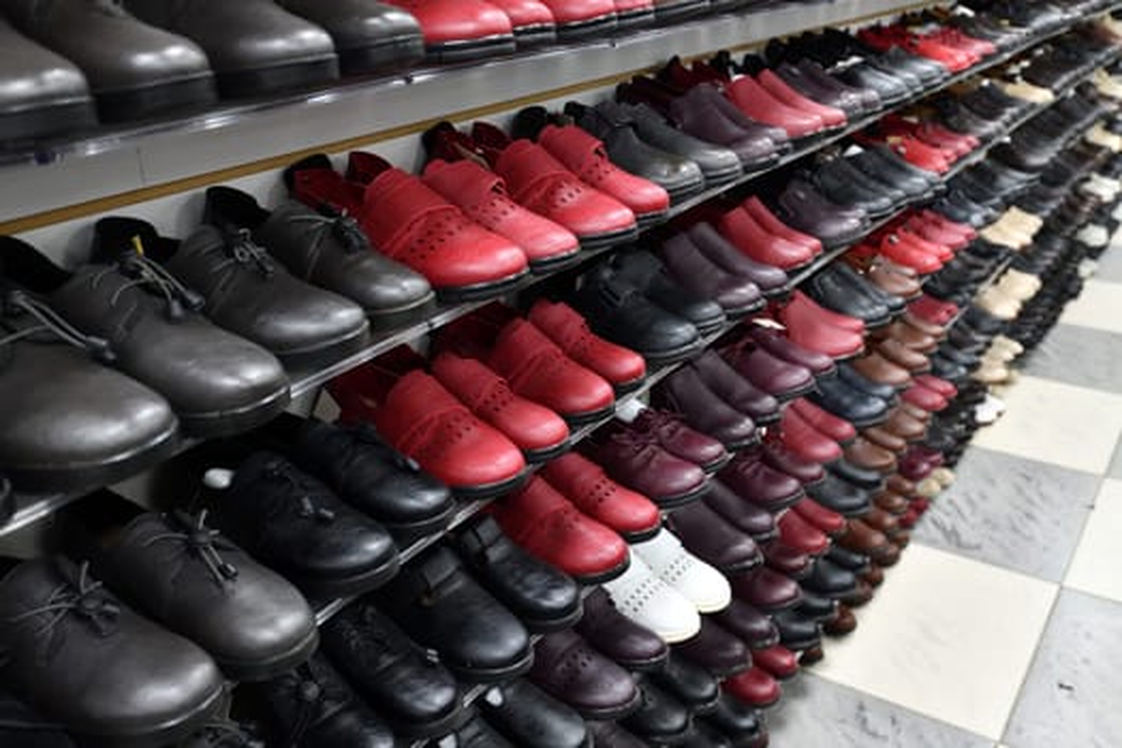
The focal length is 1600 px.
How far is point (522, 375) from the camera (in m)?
1.72
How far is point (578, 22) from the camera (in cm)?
151.9
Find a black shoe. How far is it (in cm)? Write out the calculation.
Location: (197, 586)
Edges: (75, 507), (308, 657)
Apparent size = sqrt((308 - 75)**2 + (657 - 507)**2) = 277 px
Physical size ~ 22.3 cm
Depth = focal length * physical size / apparent size = 1600 * 22.3 / 277 = 128.8 cm
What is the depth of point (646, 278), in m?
1.93
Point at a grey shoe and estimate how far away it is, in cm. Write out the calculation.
Location: (242, 287)
Edges: (99, 221), (357, 340)
Apparent size = sqrt((357 - 99)**2 + (340 - 221)**2) = 284 px
Physical size ~ 23.8 cm
Depth = focal length * physical size / apparent size = 1600 * 23.8 / 284 = 134.1 cm
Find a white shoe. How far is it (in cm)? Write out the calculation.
Location: (684, 573)
Edges: (644, 541), (727, 605)
Apparent size = sqrt((727 - 644)**2 + (605 - 541)**2) = 105 px
Physical size ~ 12.9 cm
Depth = focal length * physical size / apparent size = 1600 * 12.9 / 105 = 196.6 cm
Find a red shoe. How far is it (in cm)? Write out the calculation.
Location: (430, 428)
Edges: (343, 375), (520, 481)
Apparent size = sqrt((520 - 343)**2 + (481 - 375)**2) = 206 px
Physical size ~ 20.3 cm
Depth = focal length * physical size / apparent size = 1600 * 20.3 / 206 = 157.7 cm
